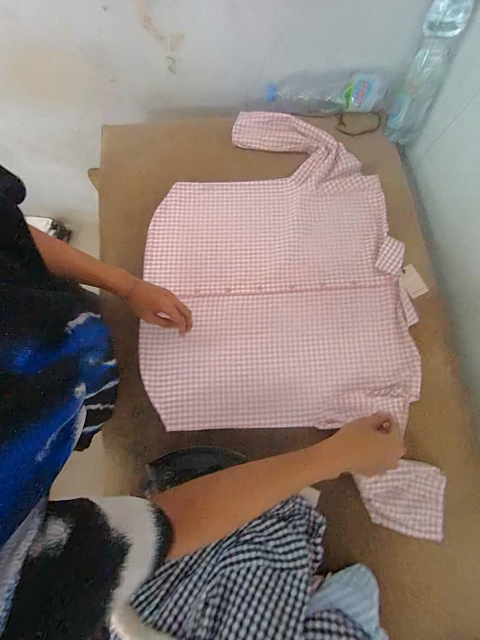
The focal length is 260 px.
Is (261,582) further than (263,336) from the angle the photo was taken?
No

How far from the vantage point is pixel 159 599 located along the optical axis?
46.7 cm

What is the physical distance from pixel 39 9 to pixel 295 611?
130.2 centimetres

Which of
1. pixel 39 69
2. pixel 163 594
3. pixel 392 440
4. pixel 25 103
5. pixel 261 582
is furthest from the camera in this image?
pixel 25 103

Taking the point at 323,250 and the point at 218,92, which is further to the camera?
the point at 218,92

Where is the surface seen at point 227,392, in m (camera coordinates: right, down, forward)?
(-0.028, 0.163, 0.582)

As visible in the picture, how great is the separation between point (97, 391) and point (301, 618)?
48.2 centimetres

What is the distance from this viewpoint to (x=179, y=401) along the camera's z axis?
578 mm

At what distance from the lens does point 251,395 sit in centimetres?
58.0

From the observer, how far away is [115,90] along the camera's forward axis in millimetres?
785

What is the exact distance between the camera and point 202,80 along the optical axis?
29.45 inches

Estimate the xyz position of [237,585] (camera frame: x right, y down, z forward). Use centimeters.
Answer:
(-0.4, 43.5, 42.6)

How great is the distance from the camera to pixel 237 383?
58.5 cm

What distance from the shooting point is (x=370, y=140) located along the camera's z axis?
2.439 ft

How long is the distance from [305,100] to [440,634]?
127.0 cm

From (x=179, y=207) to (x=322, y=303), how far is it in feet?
1.438

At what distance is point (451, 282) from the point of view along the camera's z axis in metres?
0.642

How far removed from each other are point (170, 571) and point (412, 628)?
0.486 metres

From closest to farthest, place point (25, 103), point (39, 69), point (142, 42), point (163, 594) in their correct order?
point (163, 594), point (142, 42), point (39, 69), point (25, 103)

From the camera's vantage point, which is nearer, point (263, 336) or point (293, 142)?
point (263, 336)

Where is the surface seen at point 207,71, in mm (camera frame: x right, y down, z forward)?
(-90, -695, 726)

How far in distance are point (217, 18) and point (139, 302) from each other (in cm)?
69.0

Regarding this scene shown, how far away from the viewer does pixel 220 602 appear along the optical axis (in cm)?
41.5
